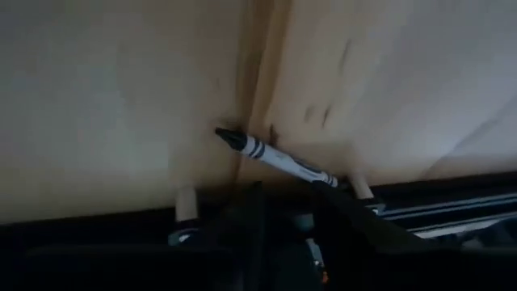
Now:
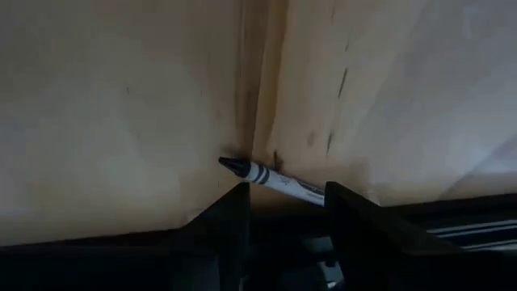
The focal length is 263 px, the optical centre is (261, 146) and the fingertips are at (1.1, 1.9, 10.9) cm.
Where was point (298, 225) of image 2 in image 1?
[287, 203]
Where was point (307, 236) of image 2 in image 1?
[296, 213]
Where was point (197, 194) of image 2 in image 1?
[188, 168]
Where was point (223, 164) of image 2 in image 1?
[219, 136]
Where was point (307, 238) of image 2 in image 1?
[296, 214]
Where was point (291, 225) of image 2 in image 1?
[280, 204]
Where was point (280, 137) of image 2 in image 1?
[278, 110]
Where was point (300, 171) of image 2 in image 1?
[294, 146]
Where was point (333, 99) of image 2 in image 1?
[332, 74]
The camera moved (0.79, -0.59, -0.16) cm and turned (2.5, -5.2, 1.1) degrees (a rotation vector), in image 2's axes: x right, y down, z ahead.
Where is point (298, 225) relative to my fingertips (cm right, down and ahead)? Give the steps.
Same point in image 1: (287, 203)
Lens distortion: small
Corrected for the turn = (287, 203) rotated by (-2.5, 5.2, -1.1) degrees = (313, 215)
Disparity in x = 313 − 298 = 15 px
Pixels from centre = 313 − 261 = 52 px
Depth = (focal length × move right − pixels from centre × move ahead) ÷ disparity = (263 × 0.79 − 52 × (-0.16)) ÷ 15 = (207.77 − (-8.32)) ÷ 15 = 216.09 ÷ 15 = 14.4 cm
Right of the camera = (x − centre x) × depth ÷ focal length = (298 − 261) × 14.4 ÷ 263 = 2.0 cm
Down from the camera = (y − centre y) × depth ÷ focal length = (225 − 146) × 14.4 ÷ 263 = 4.3 cm
Offset = (right, down, depth) − fingertips = (2.0, 4.3, 14.4) − (1.1, 1.9, 10.9) = (0.9, 2.4, 3.5) cm
Would the fingertips close on that exact spot? no
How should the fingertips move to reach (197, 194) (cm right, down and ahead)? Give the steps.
Same point in image 1: (188, 168)
Lens distortion: small
Corrected for the turn = (188, 168) rotated by (-2.5, 5.2, -1.1) degrees = (213, 180)
Disparity in x = 213 − 197 = 16 px
Pixels from centre = 213 − 261 = -48 px
Depth = (focal length × move right − pixels from centre × move ahead) ÷ disparity = (263 × 0.79 − (-48) × (-0.16)) ÷ 16 = (207.77 − 7.68) ÷ 16 = 200.09 ÷ 16 = 12.5 cm
Right of the camera = (x − centre x) × depth ÷ focal length = (197 − 261) × 12.5 ÷ 263 = -3.0 cm
Down from the camera = (y − centre y) × depth ÷ focal length = (194 − 146) × 12.5 ÷ 263 = 2.3 cm
Offset = (right, down, depth) − fingertips = (-3.0, 2.3, 12.5) − (1.1, 1.9, 10.9) = (-4.1, 0.4, 1.6) cm
Would the fingertips close on that exact spot? maybe
